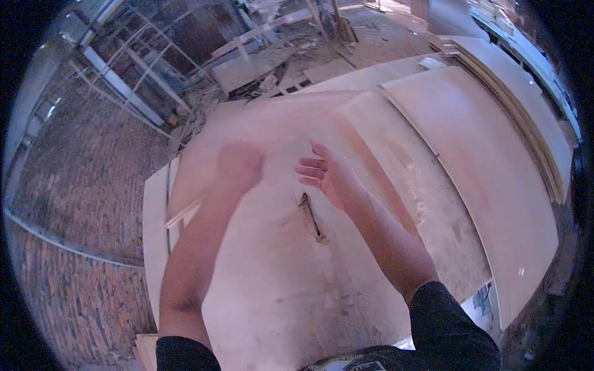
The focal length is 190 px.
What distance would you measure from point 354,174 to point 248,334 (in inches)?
25.68

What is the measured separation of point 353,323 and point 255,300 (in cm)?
34.6

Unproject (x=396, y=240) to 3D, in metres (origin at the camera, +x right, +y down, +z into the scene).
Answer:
(0.184, 0.097, 0.298)

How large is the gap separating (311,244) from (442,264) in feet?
1.514

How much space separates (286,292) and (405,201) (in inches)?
19.95

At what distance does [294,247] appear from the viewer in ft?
2.016

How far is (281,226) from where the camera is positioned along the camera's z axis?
0.655 m

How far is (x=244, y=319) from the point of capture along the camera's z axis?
0.555m

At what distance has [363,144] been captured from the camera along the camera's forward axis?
2.343 ft

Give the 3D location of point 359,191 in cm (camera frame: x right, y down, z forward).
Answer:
(11.6, 0.8, 32.9)

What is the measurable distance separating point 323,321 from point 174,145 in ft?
8.855

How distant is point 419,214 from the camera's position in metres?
0.545

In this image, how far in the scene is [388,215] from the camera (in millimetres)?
309

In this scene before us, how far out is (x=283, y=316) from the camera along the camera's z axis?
536mm

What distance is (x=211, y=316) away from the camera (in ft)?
1.931

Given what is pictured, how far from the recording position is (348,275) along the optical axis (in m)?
0.534

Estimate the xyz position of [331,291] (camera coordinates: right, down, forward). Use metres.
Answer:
(0.117, 0.330, 0.529)
